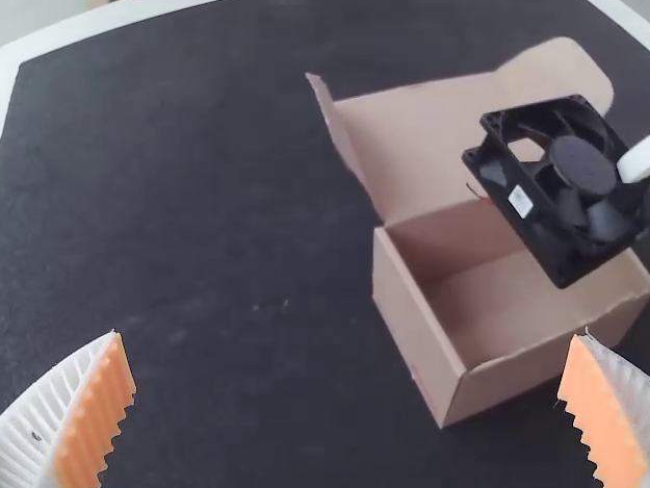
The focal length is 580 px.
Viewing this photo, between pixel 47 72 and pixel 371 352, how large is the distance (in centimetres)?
67.3

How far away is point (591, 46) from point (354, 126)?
532 mm

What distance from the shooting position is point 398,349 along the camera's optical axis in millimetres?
437

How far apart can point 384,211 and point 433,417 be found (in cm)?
15.4

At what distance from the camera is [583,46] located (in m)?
0.746

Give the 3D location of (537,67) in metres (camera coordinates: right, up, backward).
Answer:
(0.180, 0.153, -0.441)

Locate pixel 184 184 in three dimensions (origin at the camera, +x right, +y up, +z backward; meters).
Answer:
(-0.143, 0.060, -0.565)

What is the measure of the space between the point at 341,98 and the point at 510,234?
0.283 m

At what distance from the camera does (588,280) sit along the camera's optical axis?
435 millimetres

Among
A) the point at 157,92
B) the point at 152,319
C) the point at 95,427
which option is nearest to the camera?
the point at 95,427

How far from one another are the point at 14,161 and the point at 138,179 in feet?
0.678

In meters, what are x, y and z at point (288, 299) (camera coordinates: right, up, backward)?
(-0.030, -0.045, -0.470)

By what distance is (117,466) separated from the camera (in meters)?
0.375

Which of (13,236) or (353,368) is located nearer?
(353,368)

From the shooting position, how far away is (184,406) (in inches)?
16.12

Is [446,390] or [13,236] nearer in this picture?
[446,390]

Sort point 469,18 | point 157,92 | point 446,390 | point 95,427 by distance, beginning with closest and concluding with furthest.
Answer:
point 95,427, point 446,390, point 157,92, point 469,18

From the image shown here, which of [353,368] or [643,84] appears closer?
[353,368]

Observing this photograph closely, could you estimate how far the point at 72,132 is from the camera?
641 millimetres

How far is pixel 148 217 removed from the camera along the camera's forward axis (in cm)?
53.6

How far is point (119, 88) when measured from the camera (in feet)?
2.282

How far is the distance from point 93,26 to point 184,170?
48.4 centimetres

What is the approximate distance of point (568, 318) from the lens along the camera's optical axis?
440 millimetres
